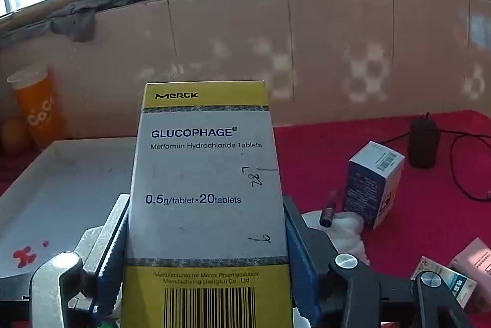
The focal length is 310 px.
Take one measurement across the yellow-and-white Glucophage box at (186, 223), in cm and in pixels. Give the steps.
Actual size ≈ 5.3 cm
Endpoints: (129, 225), (284, 222)
Apparent size = √((284 − 129)² + (225 − 222)²) = 155 px
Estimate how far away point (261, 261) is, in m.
0.090
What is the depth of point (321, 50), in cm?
48.5
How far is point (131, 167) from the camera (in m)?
0.490
